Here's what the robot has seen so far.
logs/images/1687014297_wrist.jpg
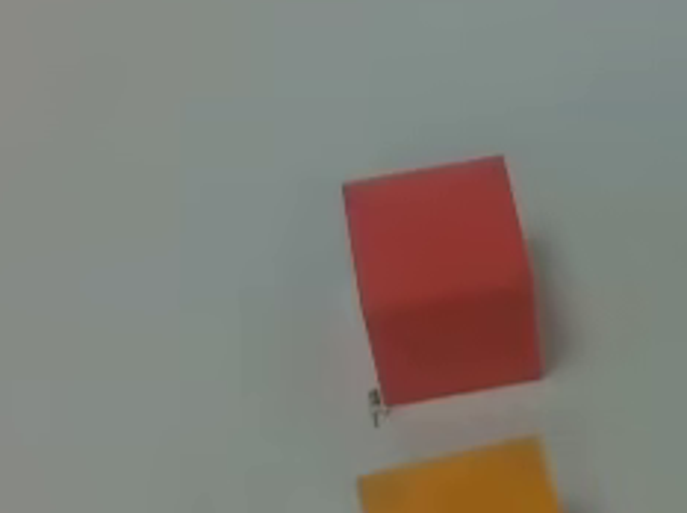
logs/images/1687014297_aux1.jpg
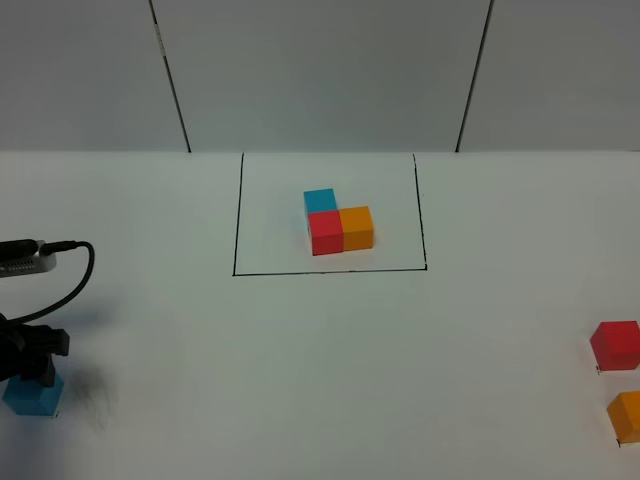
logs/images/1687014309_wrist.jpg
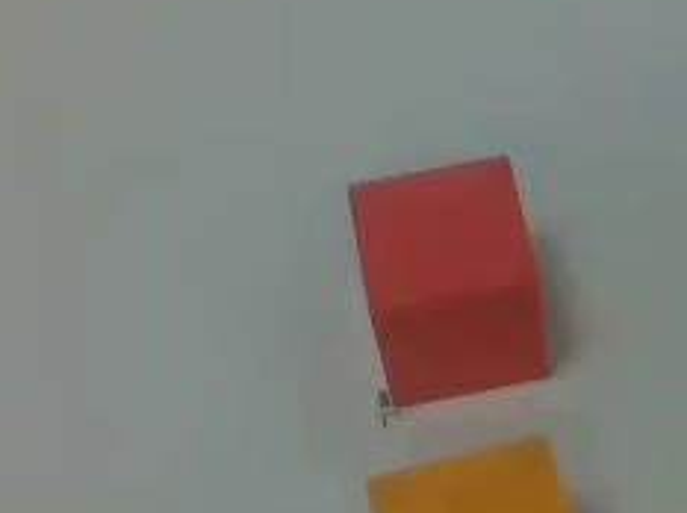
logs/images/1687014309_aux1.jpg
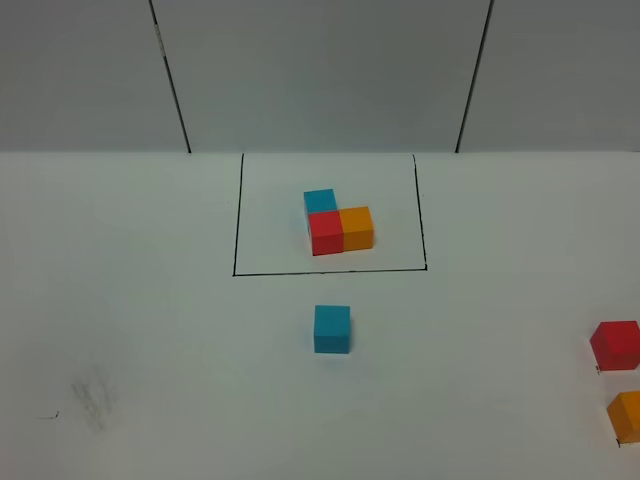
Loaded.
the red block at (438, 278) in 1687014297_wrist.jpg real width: 4.0 cm.
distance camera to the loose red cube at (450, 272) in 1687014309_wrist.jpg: 41.7 cm.
